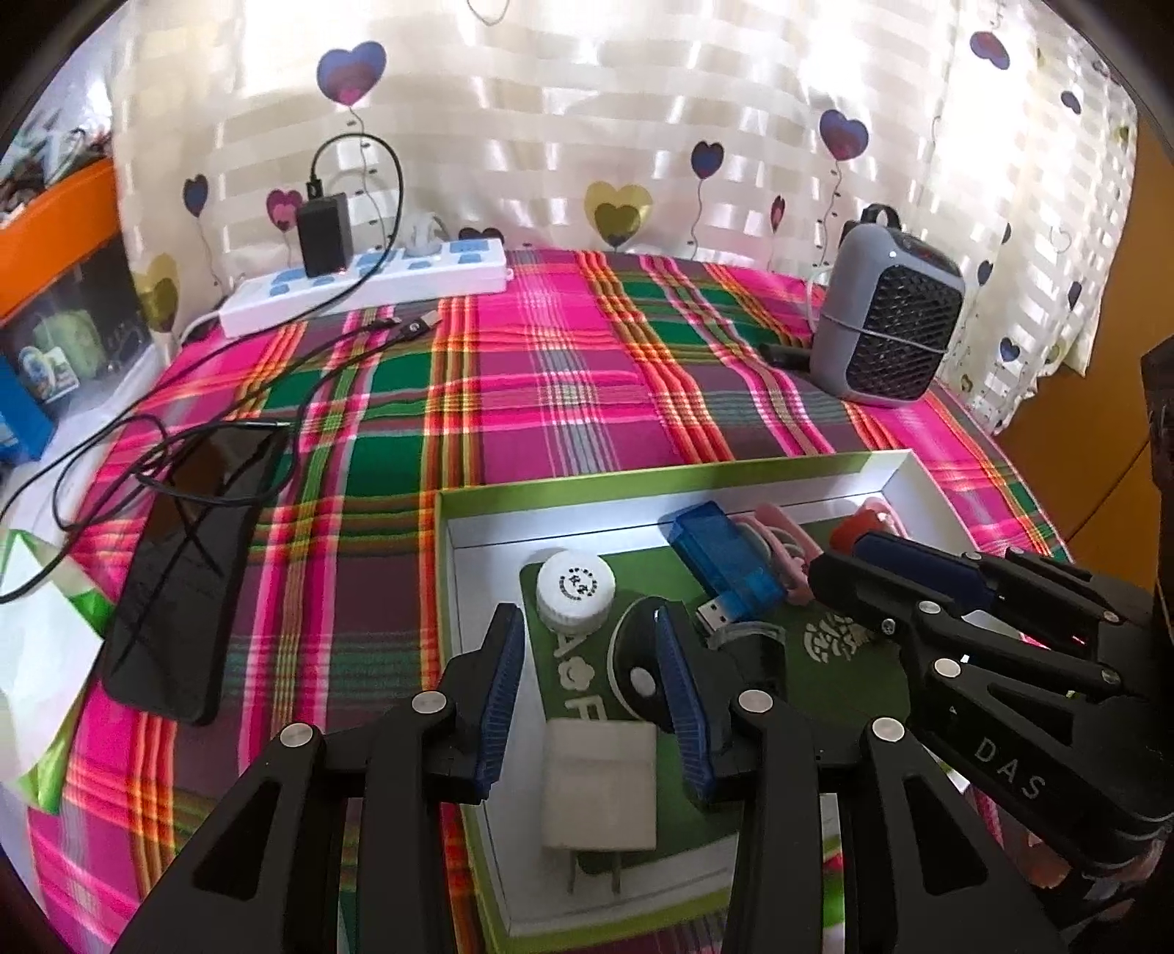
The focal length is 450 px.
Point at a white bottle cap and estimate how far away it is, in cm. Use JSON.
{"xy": [577, 588], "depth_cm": 15.1}
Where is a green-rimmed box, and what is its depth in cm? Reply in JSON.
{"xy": [558, 490], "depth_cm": 16.4}
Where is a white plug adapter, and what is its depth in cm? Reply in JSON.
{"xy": [599, 789], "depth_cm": 10.7}
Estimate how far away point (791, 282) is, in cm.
45.7
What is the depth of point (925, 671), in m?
0.074
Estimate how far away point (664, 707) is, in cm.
12.5
